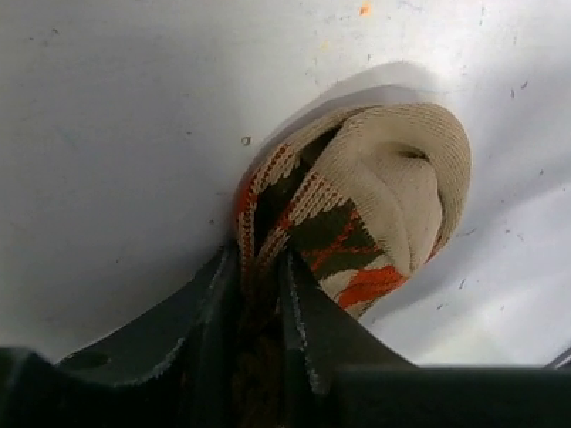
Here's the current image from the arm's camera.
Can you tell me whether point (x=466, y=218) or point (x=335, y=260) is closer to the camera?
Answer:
point (x=335, y=260)
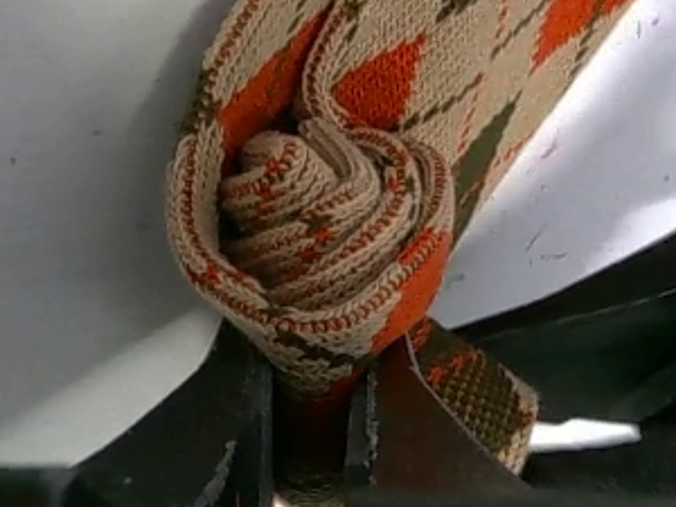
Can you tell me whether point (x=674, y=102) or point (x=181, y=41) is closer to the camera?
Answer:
point (x=181, y=41)
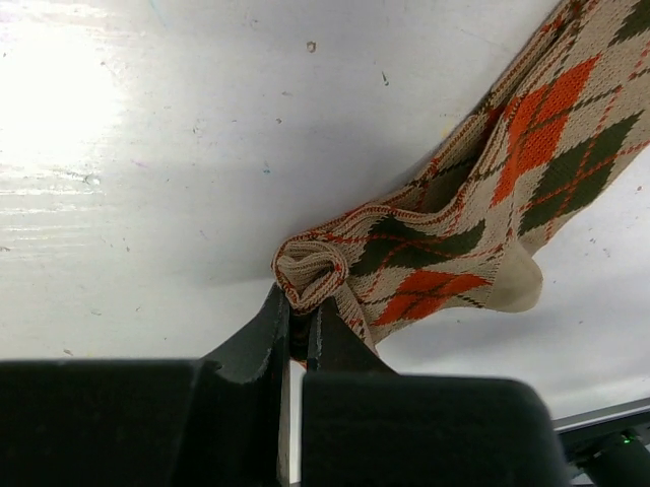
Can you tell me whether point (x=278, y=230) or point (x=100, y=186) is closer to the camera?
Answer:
point (x=100, y=186)
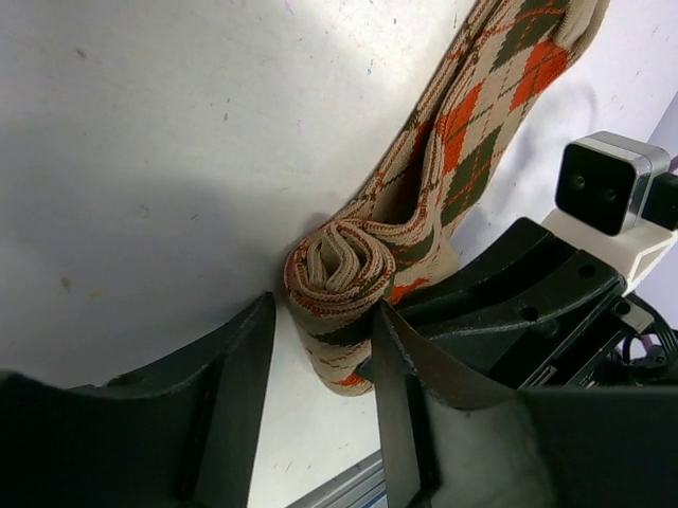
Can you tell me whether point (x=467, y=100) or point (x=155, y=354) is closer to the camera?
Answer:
point (x=155, y=354)
